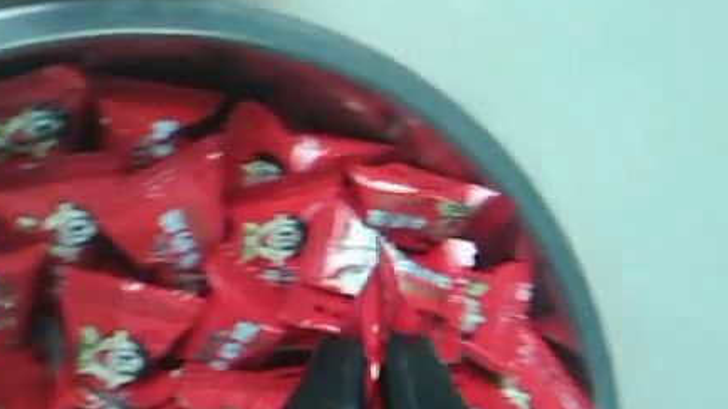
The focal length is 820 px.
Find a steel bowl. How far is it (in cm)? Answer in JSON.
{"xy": [326, 79], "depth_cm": 18.2}
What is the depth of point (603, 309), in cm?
26.0
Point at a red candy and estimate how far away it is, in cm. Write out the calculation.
Location: (148, 116)
Edges: (152, 163), (162, 85)
Span in the image = sqrt((162 - 152)^2 + (163 - 85)^2) = 79 px
Actual span ≈ 1.7 cm
Distance = focal length * actual span / span in the image = 820 * 1.7 / 79 = 17.6 cm
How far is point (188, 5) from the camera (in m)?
0.164
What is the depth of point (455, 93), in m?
0.234
